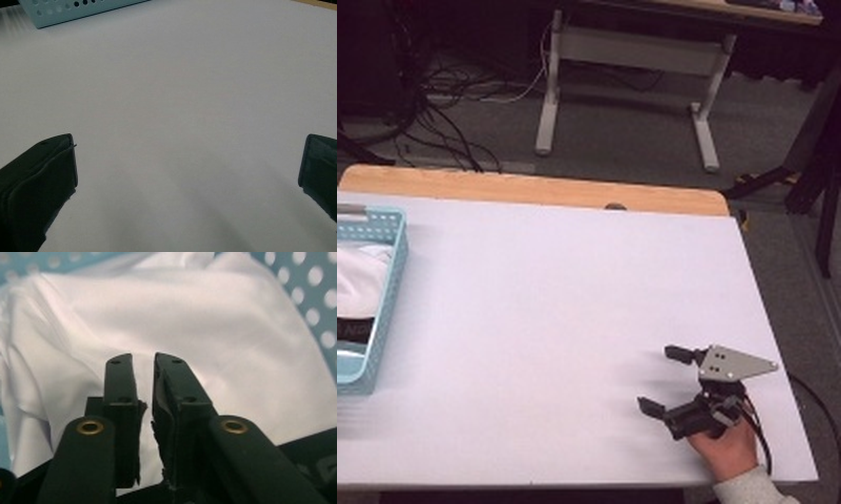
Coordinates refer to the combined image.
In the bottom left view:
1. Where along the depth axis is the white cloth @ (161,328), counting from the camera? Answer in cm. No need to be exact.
around 23 cm
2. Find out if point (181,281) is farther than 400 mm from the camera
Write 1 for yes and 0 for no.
0
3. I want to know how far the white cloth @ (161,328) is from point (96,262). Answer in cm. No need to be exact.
around 9 cm
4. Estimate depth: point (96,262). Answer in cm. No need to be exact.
around 26 cm
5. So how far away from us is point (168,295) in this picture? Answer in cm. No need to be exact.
around 23 cm
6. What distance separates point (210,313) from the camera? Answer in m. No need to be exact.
around 0.24 m
